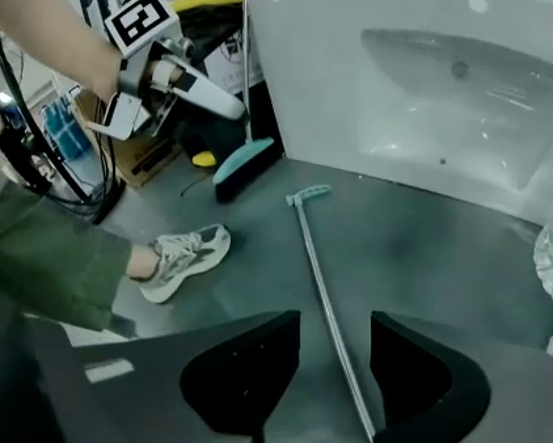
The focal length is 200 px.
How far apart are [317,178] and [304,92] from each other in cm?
25.5

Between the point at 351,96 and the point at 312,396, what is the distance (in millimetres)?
616

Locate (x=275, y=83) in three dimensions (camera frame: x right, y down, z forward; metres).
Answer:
(-0.020, -0.387, 0.501)

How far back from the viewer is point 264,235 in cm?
51.5

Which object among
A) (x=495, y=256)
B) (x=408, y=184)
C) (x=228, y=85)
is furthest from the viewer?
(x=228, y=85)

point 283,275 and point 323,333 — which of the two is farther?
point 283,275

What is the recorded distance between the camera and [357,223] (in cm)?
45.1

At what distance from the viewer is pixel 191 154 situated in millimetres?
798

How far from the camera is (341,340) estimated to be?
0.959 ft

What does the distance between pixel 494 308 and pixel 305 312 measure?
0.380 meters

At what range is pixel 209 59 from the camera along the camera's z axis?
44.5 centimetres

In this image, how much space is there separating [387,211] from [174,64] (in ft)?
1.628

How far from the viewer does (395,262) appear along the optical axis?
358mm

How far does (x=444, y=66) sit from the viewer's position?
22.1 centimetres

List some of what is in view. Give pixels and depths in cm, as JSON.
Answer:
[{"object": "white basin", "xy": [464, 84], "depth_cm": 21.7}, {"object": "handle", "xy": [321, 282], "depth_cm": 37.4}]

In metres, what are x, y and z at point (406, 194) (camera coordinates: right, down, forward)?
(0.352, -0.075, 0.459)

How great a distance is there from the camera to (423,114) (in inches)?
12.58

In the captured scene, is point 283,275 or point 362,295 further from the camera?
point 283,275
